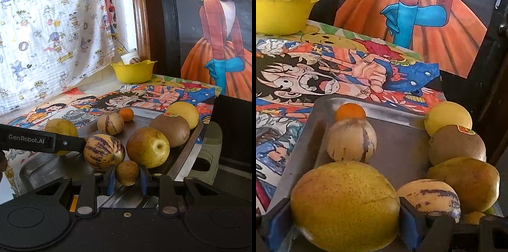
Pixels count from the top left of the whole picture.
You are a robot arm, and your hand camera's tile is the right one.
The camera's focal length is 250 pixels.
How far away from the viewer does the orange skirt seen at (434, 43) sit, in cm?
It's 95 centimeters away.
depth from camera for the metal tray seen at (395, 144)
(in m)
About 0.28 meters from the camera.
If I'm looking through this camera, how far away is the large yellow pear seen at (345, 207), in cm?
The depth is 11 centimeters.
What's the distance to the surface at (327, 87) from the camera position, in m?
Somewhere near 0.36 meters.
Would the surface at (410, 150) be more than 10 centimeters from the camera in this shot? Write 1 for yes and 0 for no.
1
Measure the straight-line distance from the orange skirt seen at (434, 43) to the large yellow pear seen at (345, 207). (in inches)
Around 37 inches, point to point.
